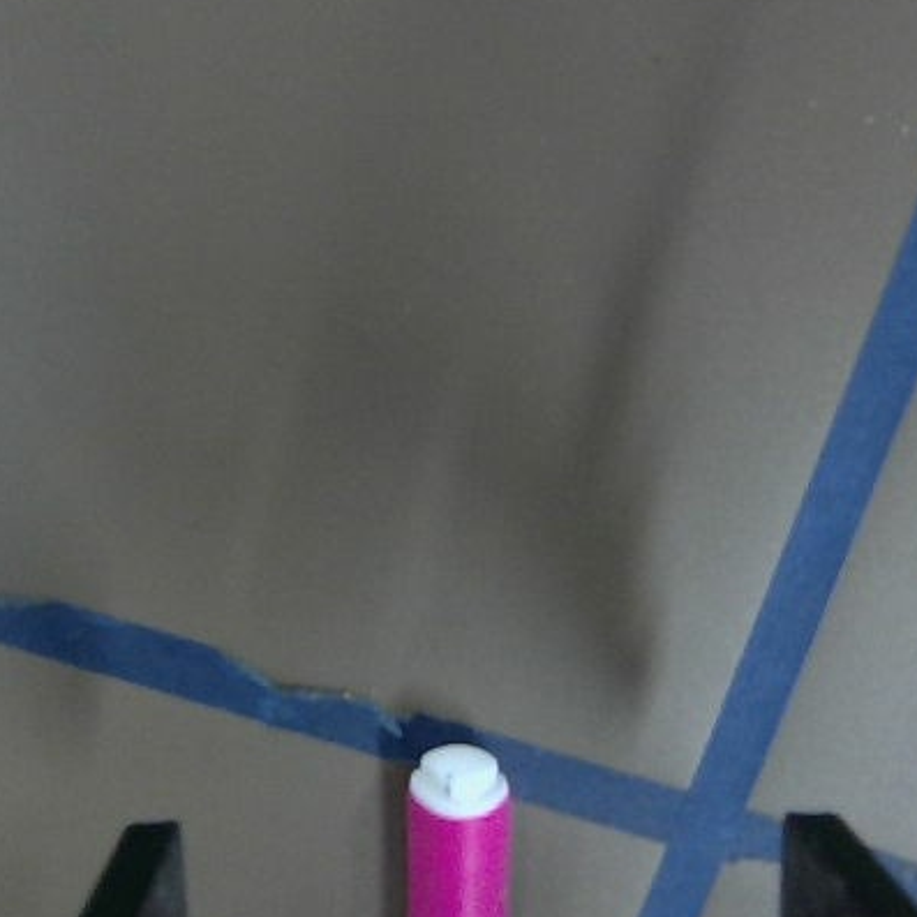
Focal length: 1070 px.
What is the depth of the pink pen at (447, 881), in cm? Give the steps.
Real span ≈ 1.6 cm
Endpoints: (407, 881), (511, 881)
Apparent span = 511 - 407 = 104 px
Depth = focal length * real span / apparent span = 1070 * 1.6 / 104 = 16.5 cm
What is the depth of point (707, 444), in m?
0.17
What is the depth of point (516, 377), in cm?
16.3
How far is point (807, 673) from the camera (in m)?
0.17
